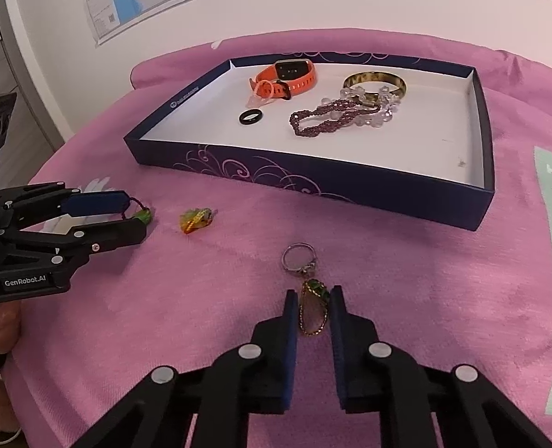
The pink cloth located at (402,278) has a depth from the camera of 12.3 cm.
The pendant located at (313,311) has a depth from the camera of 12.4 cm.
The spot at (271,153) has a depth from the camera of 16.0 cm.
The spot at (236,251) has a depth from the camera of 15.9 cm.
